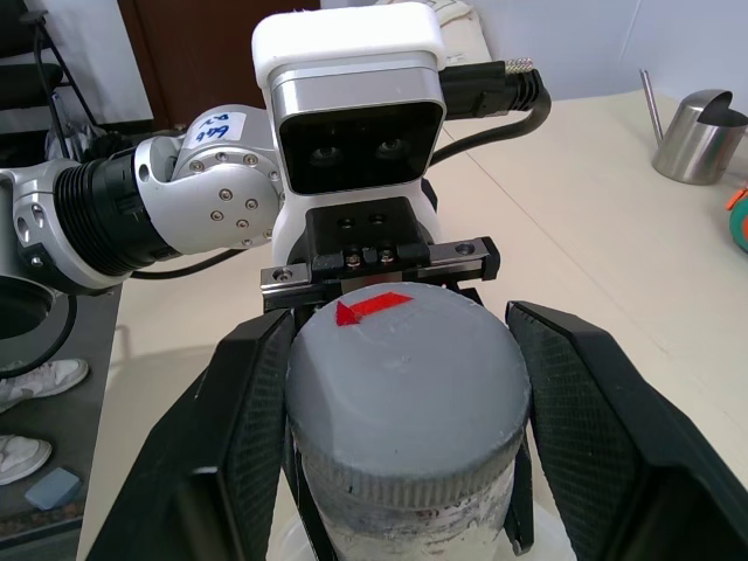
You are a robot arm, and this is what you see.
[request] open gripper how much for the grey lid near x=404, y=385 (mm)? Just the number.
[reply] 46
